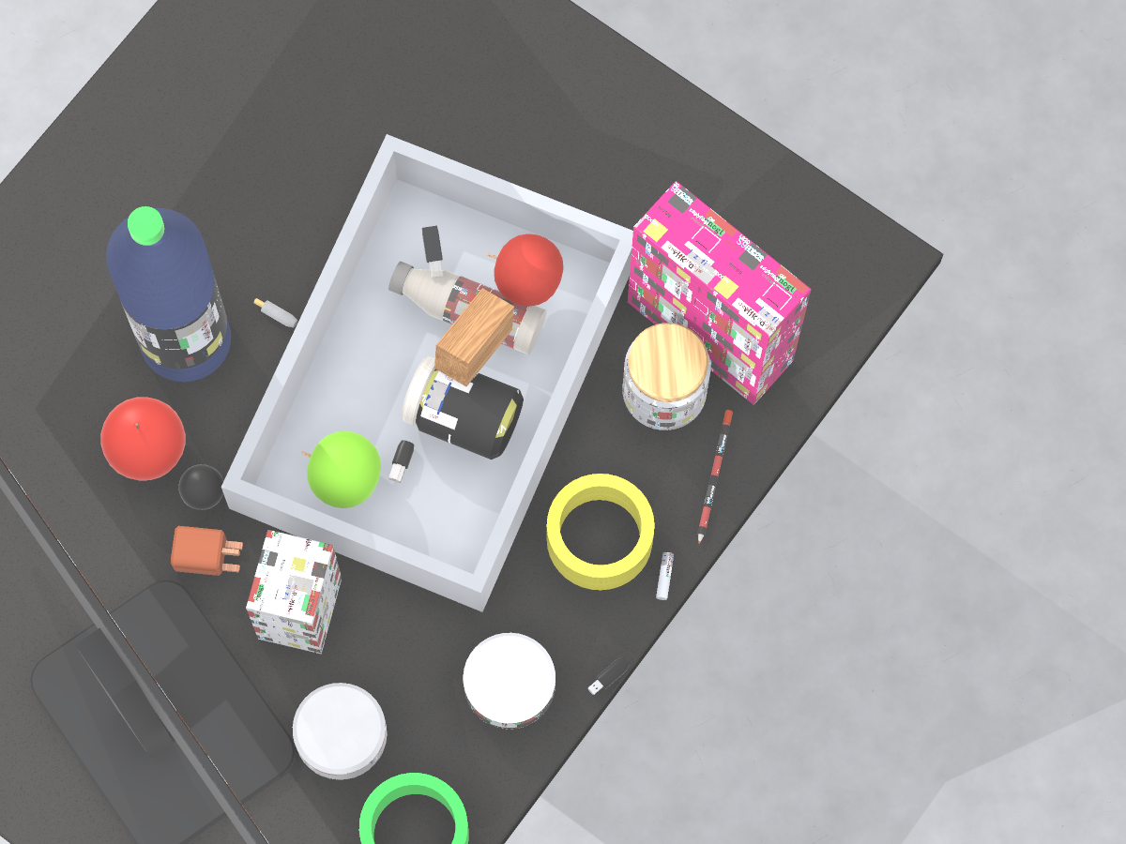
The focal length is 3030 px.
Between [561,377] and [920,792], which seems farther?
[920,792]

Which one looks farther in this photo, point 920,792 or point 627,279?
point 920,792

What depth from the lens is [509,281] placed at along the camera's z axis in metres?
2.84

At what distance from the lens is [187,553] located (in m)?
2.82

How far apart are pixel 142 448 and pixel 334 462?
0.18 m

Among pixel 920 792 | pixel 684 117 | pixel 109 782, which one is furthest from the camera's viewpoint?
pixel 920 792

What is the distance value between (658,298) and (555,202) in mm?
137

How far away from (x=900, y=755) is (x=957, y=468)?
346mm

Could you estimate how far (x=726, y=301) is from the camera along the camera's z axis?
271.0 cm

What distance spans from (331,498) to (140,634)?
0.22 meters

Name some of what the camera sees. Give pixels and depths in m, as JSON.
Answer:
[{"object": "plug", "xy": [609, 675], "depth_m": 2.806}, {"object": "battery", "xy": [664, 576], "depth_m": 2.836}]

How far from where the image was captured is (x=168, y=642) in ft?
9.23

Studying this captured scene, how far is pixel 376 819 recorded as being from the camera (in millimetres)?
2770

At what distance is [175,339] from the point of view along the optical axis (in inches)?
109.52

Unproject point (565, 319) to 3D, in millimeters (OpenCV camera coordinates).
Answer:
(2, -99, 2918)

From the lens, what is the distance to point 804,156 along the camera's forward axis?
143.02 inches

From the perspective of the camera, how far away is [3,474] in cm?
242.2

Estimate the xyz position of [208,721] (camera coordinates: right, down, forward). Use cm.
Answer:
(-32.6, 27.6, 279.3)
